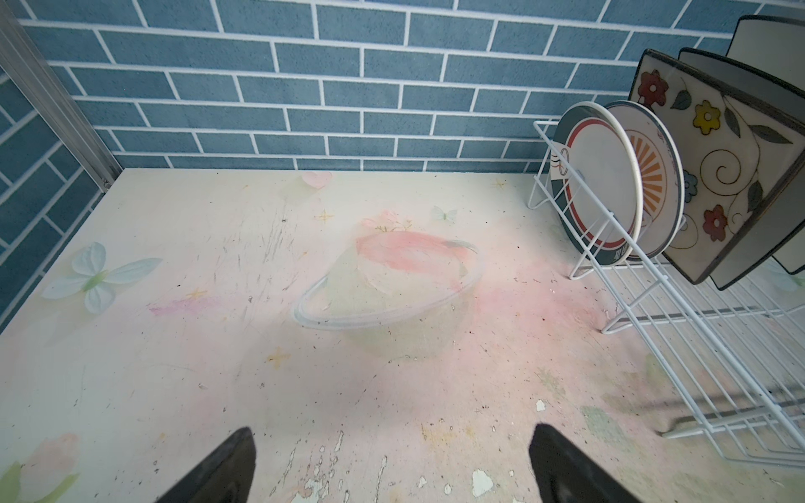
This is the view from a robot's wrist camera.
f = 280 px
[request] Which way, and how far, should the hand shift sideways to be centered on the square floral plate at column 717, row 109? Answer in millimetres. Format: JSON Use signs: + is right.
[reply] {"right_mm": 323}
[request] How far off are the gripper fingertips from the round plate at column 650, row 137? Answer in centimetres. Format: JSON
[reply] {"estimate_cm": 38.3}
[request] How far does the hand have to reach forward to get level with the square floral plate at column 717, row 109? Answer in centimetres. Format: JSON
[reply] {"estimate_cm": 25.7}
